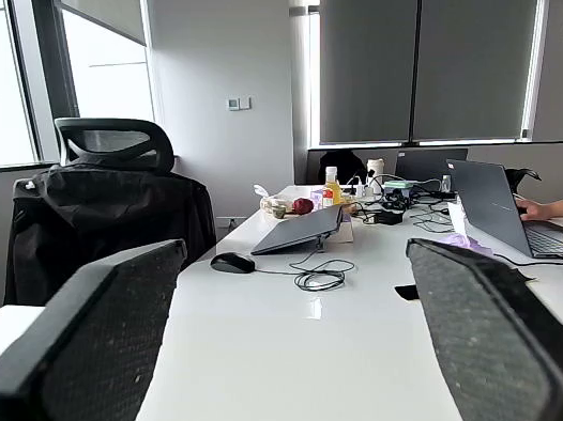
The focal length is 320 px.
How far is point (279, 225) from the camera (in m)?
1.038
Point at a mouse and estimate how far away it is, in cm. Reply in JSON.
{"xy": [232, 264], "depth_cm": 71.9}
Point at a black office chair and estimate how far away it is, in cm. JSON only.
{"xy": [109, 178], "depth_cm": 74.6}
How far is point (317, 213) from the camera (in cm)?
102.0
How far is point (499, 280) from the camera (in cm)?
6.4
